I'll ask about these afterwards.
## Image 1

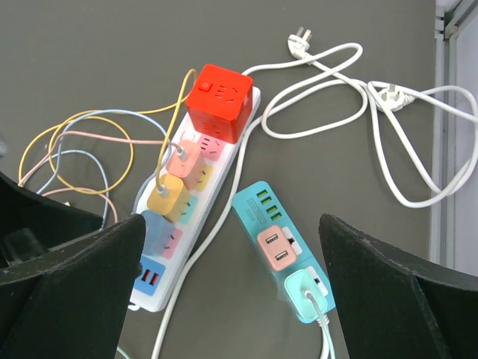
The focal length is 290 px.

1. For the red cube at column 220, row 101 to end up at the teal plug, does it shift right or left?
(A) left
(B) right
(B) right
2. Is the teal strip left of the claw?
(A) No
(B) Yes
(A) No
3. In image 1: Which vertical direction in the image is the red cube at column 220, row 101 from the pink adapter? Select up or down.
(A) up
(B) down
(A) up
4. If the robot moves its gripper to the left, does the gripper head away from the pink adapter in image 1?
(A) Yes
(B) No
(A) Yes
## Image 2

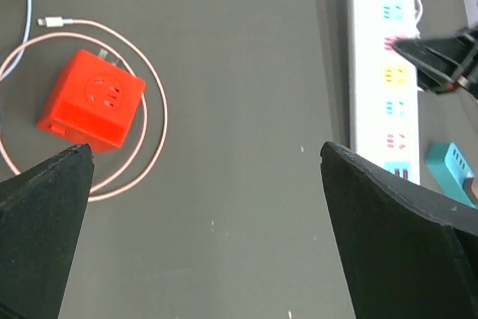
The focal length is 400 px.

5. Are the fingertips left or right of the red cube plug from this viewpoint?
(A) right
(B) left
(A) right
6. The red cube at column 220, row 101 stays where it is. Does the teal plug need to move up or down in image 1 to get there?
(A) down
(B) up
(B) up
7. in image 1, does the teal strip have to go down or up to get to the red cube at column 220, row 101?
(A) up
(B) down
(A) up
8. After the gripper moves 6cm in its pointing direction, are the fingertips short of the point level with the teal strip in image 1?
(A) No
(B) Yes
(B) Yes
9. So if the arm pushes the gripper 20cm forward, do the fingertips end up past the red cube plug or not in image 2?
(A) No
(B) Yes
(B) Yes
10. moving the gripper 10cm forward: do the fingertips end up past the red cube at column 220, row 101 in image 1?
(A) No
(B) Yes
(A) No
